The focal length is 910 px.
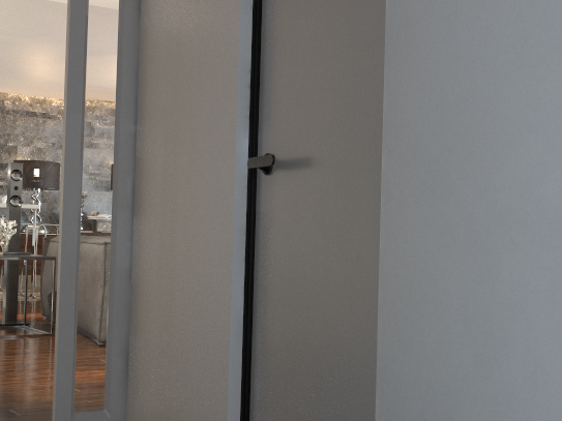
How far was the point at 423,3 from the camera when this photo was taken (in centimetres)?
135

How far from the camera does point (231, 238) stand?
2544mm

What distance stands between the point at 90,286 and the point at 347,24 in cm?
178

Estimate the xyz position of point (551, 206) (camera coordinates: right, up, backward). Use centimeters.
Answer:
(32, 0, -108)

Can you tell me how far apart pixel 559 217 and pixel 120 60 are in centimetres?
270

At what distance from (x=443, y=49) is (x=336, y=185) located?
0.82 metres

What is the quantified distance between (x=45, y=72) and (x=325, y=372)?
8824mm

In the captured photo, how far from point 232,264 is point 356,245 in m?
0.62

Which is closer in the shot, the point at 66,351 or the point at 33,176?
the point at 66,351

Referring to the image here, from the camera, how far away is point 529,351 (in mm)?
1105

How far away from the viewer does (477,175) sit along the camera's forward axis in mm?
1212

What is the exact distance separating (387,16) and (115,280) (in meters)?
2.28

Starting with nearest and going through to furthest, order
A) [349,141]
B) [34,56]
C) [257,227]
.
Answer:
[349,141] < [257,227] < [34,56]

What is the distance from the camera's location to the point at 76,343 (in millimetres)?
3423

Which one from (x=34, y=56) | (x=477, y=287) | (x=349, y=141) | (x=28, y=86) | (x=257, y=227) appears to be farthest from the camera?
(x=28, y=86)

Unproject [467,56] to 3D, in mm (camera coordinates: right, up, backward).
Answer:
(256, 211, -1242)

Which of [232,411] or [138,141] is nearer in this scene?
[232,411]

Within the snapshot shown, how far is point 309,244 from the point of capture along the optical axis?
2.21 m

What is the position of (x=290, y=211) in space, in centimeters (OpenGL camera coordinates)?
(2, 0, -232)

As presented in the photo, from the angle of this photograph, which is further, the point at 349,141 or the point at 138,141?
the point at 138,141

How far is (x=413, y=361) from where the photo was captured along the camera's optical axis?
1.34 metres

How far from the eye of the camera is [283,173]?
2371mm

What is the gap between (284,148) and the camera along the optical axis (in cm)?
237
